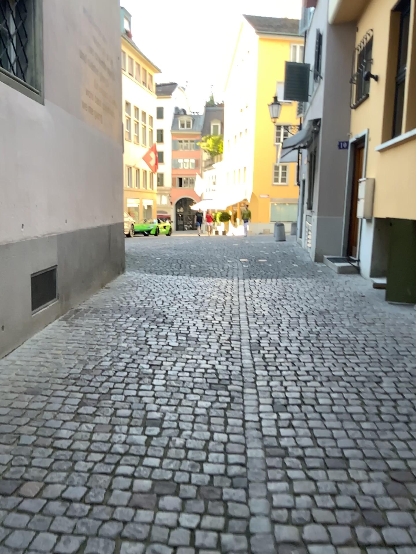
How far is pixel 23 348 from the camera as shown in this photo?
12.8ft

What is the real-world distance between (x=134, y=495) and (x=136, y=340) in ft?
7.74

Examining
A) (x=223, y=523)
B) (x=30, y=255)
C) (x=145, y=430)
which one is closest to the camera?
(x=223, y=523)

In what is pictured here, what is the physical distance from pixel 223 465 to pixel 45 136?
3314mm

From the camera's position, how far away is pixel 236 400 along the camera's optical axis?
10.0 feet

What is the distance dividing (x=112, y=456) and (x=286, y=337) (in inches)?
99.5

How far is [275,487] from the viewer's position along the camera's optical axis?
2.12 metres

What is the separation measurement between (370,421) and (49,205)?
3.35m

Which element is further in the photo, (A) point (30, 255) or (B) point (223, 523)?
(A) point (30, 255)

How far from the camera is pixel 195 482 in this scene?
6.95 feet

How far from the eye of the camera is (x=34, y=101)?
3.91 meters

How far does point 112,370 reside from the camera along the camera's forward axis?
11.5 ft

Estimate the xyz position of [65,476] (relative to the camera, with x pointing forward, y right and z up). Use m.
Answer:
(2.11, -0.65, -0.94)

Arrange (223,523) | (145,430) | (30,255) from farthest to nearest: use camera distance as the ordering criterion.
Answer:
1. (30,255)
2. (145,430)
3. (223,523)

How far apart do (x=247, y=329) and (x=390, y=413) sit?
6.89 ft

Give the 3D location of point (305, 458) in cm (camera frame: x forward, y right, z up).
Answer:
(235, 50, -96)

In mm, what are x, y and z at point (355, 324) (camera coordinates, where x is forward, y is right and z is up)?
(4891, 1576, -572)

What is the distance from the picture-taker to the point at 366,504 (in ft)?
6.49

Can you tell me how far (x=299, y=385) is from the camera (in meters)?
3.32

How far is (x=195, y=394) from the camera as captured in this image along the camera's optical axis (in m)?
3.13

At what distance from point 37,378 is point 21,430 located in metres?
0.77
